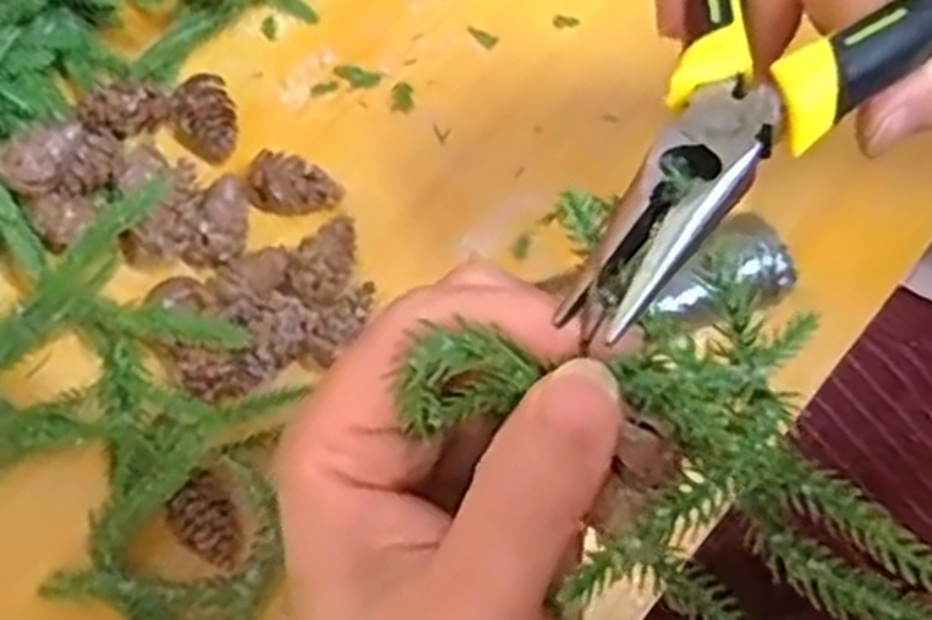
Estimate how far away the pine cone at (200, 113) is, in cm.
42.3
